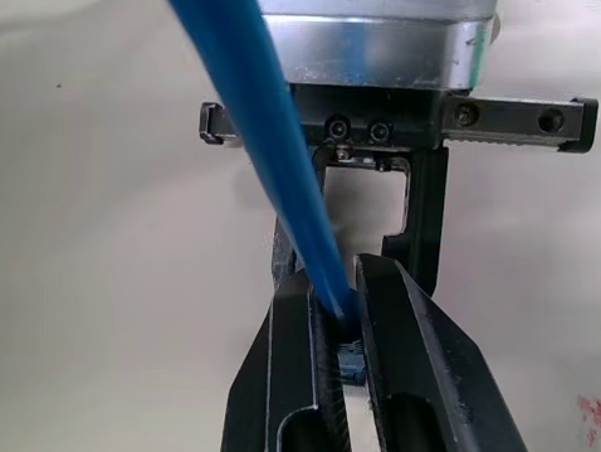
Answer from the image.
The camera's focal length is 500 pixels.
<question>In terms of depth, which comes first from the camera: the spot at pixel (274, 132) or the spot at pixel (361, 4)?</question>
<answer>the spot at pixel (274, 132)</answer>
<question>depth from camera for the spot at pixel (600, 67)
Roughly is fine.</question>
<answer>about 0.19 meters</answer>
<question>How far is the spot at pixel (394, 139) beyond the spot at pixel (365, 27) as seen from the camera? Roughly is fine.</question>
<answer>about 0.03 meters</answer>
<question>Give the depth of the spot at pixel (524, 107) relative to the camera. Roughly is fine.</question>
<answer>about 0.13 meters</answer>
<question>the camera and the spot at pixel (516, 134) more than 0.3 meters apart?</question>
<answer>no</answer>
